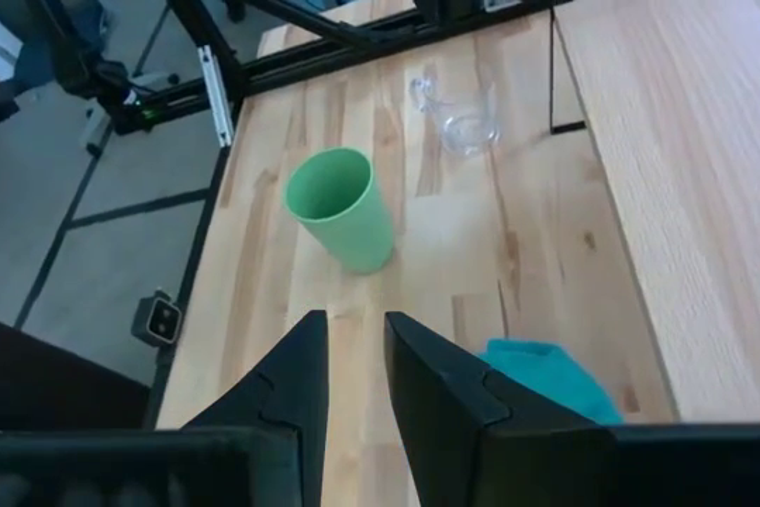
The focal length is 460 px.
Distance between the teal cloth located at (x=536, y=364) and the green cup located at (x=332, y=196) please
24.5 cm.
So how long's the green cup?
12.8 cm.
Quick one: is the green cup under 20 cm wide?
Yes.
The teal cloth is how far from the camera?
33.3 cm.
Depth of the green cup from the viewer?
47.3 cm.
